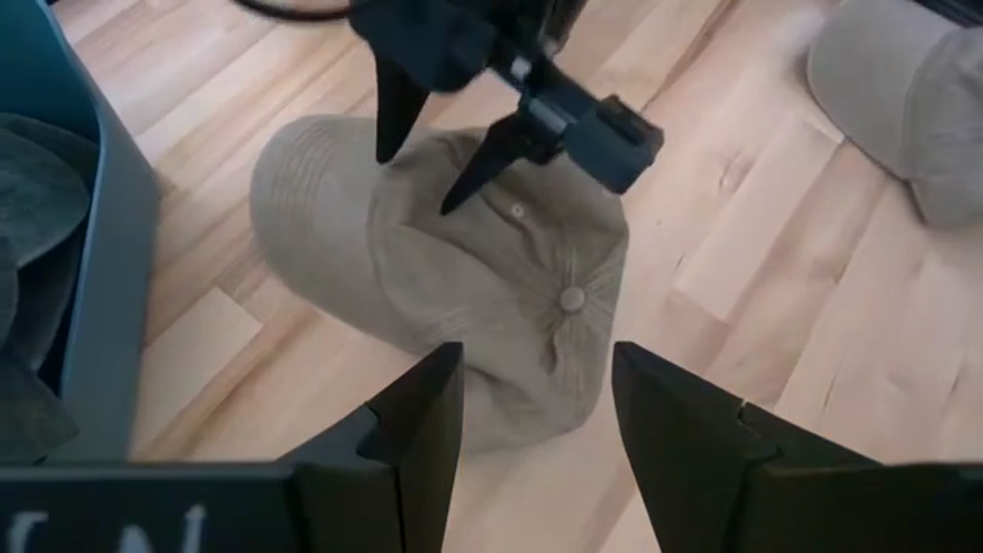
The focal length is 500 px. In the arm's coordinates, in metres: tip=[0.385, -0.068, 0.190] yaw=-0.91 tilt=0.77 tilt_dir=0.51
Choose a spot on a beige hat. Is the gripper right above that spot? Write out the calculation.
Beige hat: at (493, 277)
Spot straight below the gripper: (474, 439)
Error right in the image ≈ 0.009 m
Error up in the image ≈ 0.084 m
Image right, in the arm's axes = (cos(yaw), sin(yaw)) = (cos(-0.91), sin(-0.91)) = (0.614, -0.790)
Image up, in the arm's axes = (-sin(yaw), cos(yaw)) = (0.790, 0.614)
Move = error right · image right + error up · image up = 0.009 · (0.614, -0.790) + 0.084 · (0.790, 0.614) = (0.072, 0.044) m
Target = tip + move = (0.385, -0.068) + (0.072, 0.044) = (0.457, -0.024) m
Length of the move = √(0.072² + 0.044²) = 0.084 m
Lined up (within 0.02 m)? 0.084 ≥ 0.02, so no
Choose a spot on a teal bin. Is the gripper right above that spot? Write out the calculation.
Teal bin: at (49, 91)
Spot straight below the gripper: (474, 439)
Error right in the image ≈ -0.242 m
Error up in the image ≈ 0.179 m
Image right, in the arm's axes = (cos(yaw), sin(yaw)) = (cos(-0.91), sin(-0.91)) = (0.614, -0.790)
Image up, in the arm's axes = (-sin(yaw), cos(yaw)) = (0.790, 0.614)
Move = error right · image right + error up · image up = -0.242 · (0.614, -0.790) + 0.179 · (0.790, 0.614) = (-0.007, 0.301) m
Target = tip + move = (0.385, -0.068) + (-0.007, 0.301) = (0.378, 0.233) m
Length of the move = √((-0.007)² + 0.301²) = 0.301 m
Lined up (within 0.02 m)? 0.301 ≥ 0.02, so no
